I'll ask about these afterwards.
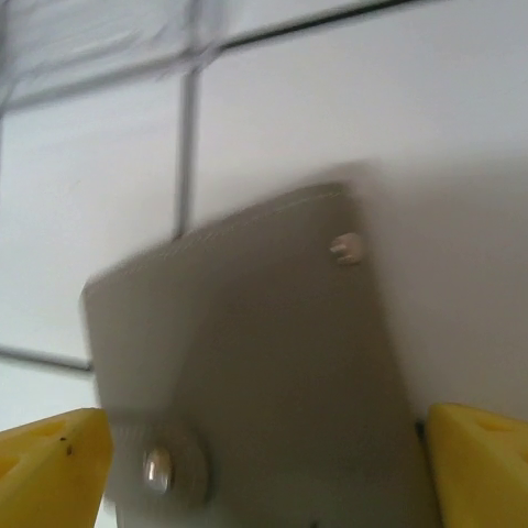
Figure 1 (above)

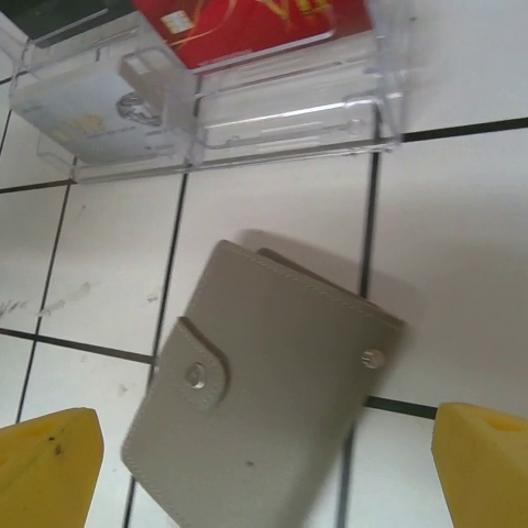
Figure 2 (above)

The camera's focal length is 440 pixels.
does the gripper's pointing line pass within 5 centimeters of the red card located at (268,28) No
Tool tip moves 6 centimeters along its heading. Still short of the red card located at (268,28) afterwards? Yes
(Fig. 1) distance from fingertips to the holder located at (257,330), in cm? 2.1 centimeters
